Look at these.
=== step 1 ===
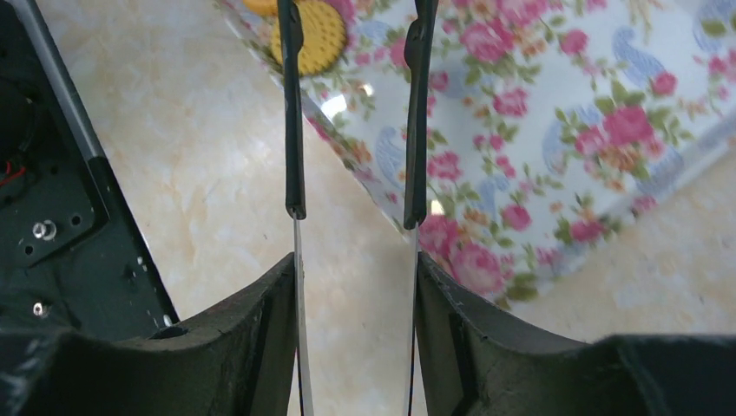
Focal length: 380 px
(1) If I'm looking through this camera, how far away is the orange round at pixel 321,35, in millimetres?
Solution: roughly 235 millimetres
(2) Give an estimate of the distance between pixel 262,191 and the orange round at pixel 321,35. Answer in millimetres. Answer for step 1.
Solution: roughly 106 millimetres
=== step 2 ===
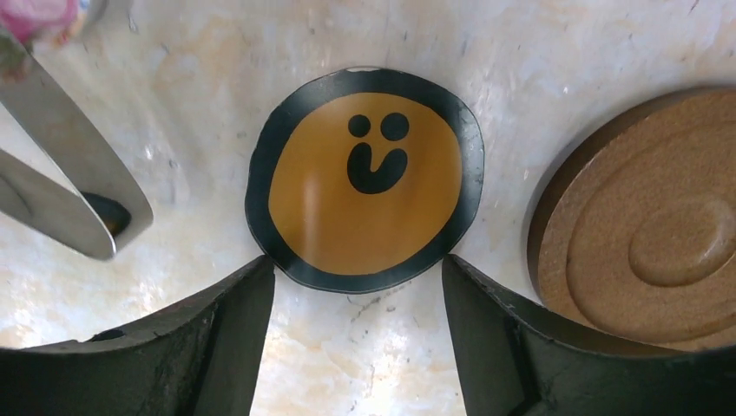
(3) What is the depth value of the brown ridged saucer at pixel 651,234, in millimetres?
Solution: roughly 138 millimetres
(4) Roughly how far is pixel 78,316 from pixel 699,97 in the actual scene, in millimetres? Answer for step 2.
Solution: roughly 251 millimetres
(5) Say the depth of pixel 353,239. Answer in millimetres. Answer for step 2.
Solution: roughly 144 millimetres
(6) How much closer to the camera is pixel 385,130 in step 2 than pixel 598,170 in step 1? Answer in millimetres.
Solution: 80 millimetres
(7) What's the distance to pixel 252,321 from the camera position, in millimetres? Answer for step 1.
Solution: roughly 82 millimetres
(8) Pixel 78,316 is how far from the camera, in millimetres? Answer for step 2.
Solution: roughly 164 millimetres
